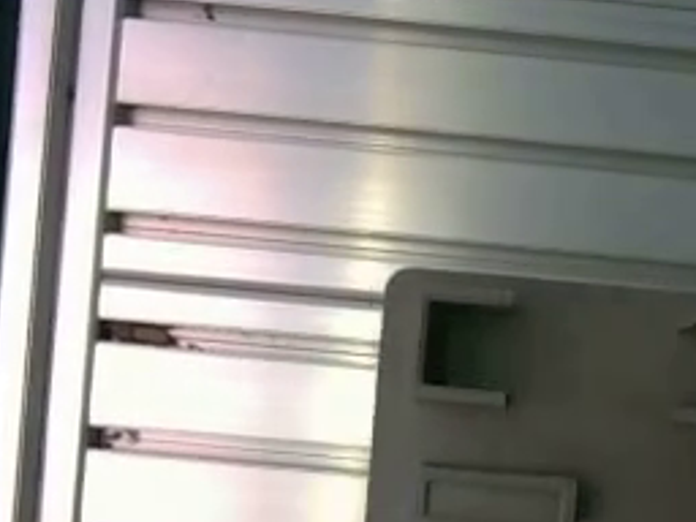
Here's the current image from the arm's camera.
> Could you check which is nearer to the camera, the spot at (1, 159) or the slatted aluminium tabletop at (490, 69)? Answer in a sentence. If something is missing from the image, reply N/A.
In the depth comparison of the spot at (1, 159) and the slatted aluminium tabletop at (490, 69), the closer one is the slatted aluminium tabletop at (490, 69).
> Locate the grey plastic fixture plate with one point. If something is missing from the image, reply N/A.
(602, 504)
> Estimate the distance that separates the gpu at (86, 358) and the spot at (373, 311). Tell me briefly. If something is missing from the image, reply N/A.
N/A
